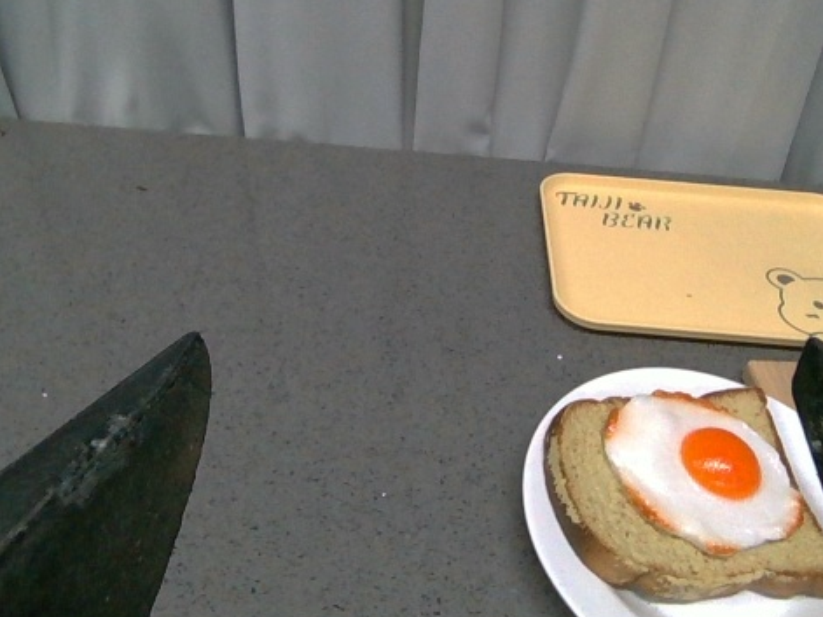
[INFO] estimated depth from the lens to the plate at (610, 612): 32.7 cm
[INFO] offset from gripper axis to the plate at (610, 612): right: 7.4 cm and down: 25.3 cm
